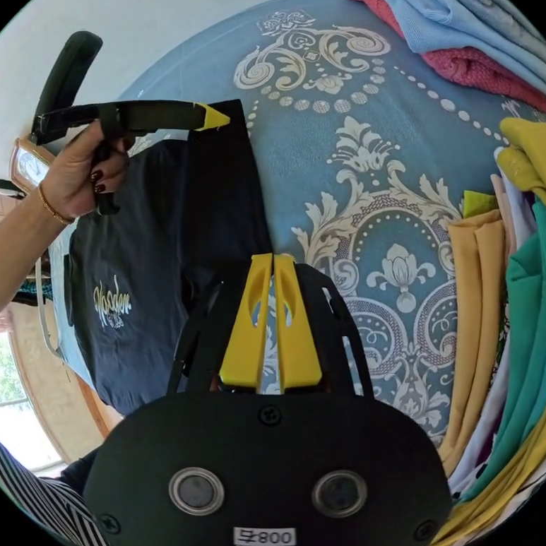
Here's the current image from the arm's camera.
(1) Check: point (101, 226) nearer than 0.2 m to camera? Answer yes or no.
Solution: No
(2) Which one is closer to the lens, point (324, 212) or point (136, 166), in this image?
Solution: Point (324, 212)
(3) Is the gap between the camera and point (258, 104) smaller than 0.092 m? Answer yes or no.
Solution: No
